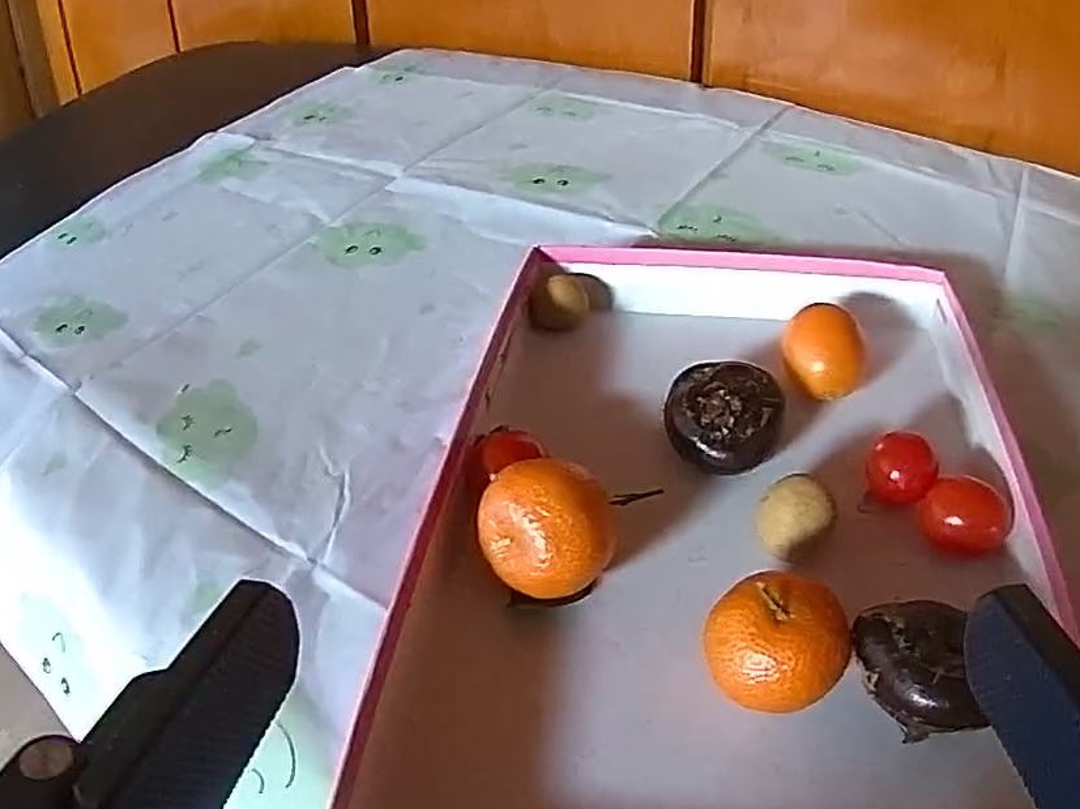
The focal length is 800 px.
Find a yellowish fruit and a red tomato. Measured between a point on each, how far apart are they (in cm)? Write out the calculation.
Yellowish fruit: at (799, 509), depth ≈ 23.8 cm
Red tomato: at (965, 514), depth ≈ 23.7 cm
Difference across the image ≈ 5.5 cm
Depth difference = 23.8 - 23.7 = 0.1 cm
Distance = sqrt(difference across the image^2 + depth difference^2) = sqrt(5.5^2 + 0.1^2) = 5.5 cm
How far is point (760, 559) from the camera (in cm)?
24.9
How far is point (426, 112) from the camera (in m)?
0.565
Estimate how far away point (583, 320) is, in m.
0.346
